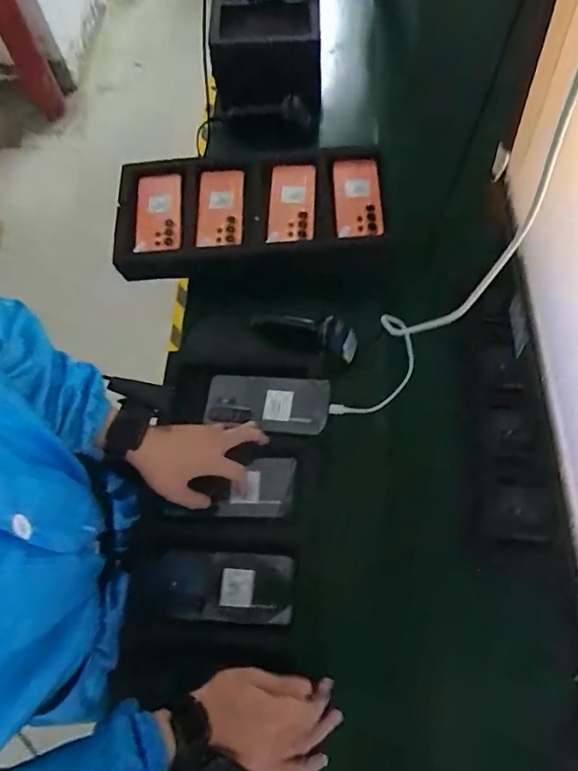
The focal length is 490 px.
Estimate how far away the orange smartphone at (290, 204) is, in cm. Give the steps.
Opposite edges: (292, 165), (289, 242)
Actual span across the line of sight ≈ 13.7 cm
Apparent span = √((292 - 289)² + (242 - 165)²) = 77 px
Distance from the camera = focal length · actual span / apparent span = 490 · 13.7 / 77 = 87.2 cm
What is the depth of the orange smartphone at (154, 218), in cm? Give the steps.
Opposite edges: (157, 175), (157, 252)
Actual span across the line of sight ≈ 13.6 cm
Apparent span = 252 - 175 = 77 px
Distance from the camera = focal length · actual span / apparent span = 490 · 13.6 / 77 = 86.5 cm
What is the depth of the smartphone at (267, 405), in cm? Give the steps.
Opposite edges: (206, 402), (329, 409)
Actual span across the line of sight ≈ 16.8 cm
Apparent span = √((329 - 206)² + (409 - 402)²) = 123 px
Distance from the camera = focal length · actual span / apparent span = 490 · 16.8 / 123 = 66.9 cm
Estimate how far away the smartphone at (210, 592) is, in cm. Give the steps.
Opposite edges: (144, 584), (291, 591)
Actual span across the line of sight ≈ 17.9 cm
Apparent span = √((291 - 144)² + (591 - 584)²) = 147 px
Distance from the camera = focal length · actual span / apparent span = 490 · 17.9 / 147 = 59.7 cm
